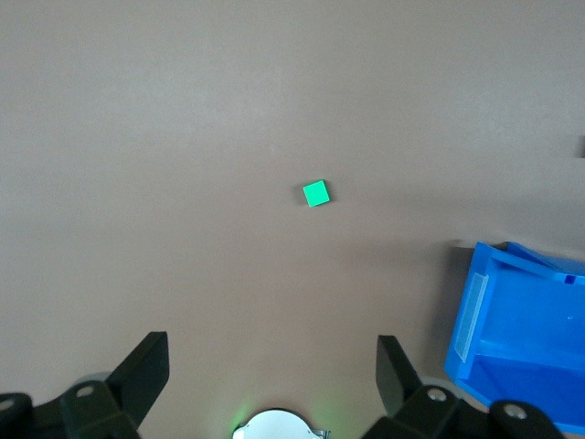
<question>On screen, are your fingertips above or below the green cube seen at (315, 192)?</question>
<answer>Below.</answer>
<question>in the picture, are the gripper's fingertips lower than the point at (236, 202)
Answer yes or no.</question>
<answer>Yes.</answer>
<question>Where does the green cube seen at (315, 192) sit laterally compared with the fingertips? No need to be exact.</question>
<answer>Right: 4 centimeters.</answer>
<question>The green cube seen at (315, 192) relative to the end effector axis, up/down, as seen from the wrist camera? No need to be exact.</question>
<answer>Up: 8 centimeters.</answer>
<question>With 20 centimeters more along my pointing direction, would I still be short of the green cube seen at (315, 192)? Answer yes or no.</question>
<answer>Yes.</answer>
